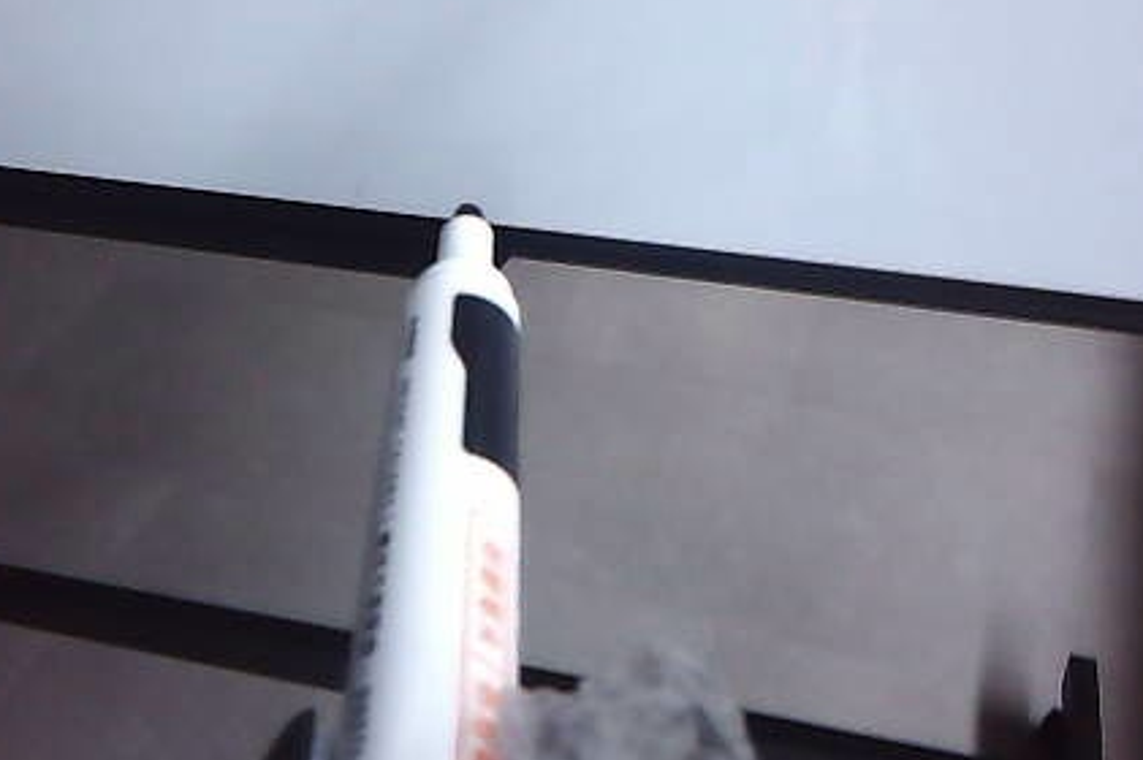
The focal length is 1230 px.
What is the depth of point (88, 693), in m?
1.220
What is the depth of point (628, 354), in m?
1.596
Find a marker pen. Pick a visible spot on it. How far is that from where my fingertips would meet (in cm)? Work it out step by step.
Where the fingertips would meet: pixel (429, 737), depth ≈ 9.6 cm
Marker pen: pixel (435, 628), depth ≈ 10.7 cm
Forward = object depth − fingertip depth = 10.7 − 9.6 = 1.1 cm
Right of the fingertips ≈ -0.1 cm
Down from the fingertips ≈ -0.5 cm
Total distance = √(forward² + right² + down²) = √(1.1² + (-0.1)² + (-0.5)²) = 1.2 cm
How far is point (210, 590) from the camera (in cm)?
133.6
